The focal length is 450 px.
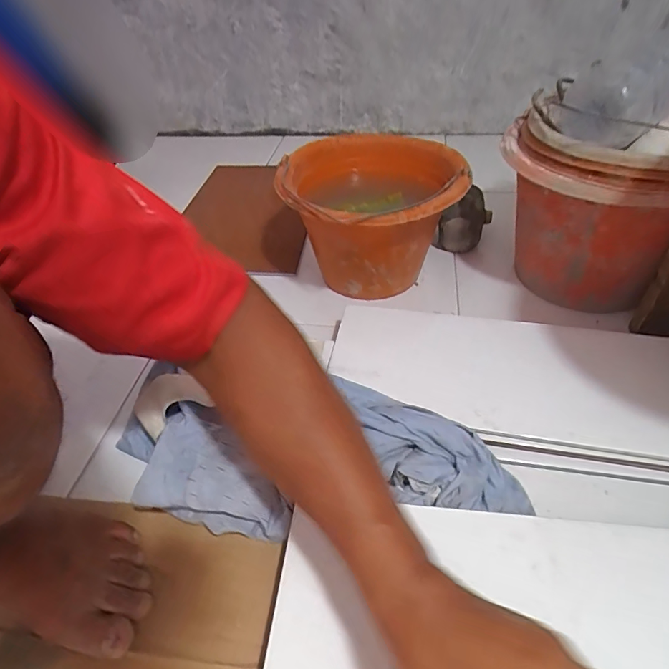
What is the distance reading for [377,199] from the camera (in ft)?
2.09

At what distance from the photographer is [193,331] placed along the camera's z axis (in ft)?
0.89

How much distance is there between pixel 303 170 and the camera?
25.20 inches

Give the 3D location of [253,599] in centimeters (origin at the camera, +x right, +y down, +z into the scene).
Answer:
(-6.9, 22.4, 37.9)

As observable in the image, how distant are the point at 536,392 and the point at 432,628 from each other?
36.5 centimetres

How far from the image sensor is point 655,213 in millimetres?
464

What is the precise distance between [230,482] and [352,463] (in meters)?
0.16

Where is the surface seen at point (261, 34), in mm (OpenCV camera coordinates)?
(-162, -669, 1000)

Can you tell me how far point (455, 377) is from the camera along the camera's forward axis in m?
0.56

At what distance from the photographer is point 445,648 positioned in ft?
0.73

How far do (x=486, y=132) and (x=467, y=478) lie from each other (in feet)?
3.14

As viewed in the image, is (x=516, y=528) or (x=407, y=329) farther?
(x=407, y=329)

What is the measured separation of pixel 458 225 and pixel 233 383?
0.53 metres

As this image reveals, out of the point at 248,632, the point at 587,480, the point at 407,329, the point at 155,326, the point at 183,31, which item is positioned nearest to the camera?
the point at 155,326

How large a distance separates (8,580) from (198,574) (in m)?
0.15

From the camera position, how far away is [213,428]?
419 millimetres

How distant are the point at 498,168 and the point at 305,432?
1036 millimetres

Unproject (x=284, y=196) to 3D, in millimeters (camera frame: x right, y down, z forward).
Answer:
(-62, -171, 556)

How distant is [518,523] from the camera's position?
379 mm

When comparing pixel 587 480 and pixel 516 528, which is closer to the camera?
pixel 516 528

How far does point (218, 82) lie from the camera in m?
1.09

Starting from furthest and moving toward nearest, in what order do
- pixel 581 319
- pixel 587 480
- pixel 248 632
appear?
pixel 581 319 > pixel 587 480 > pixel 248 632
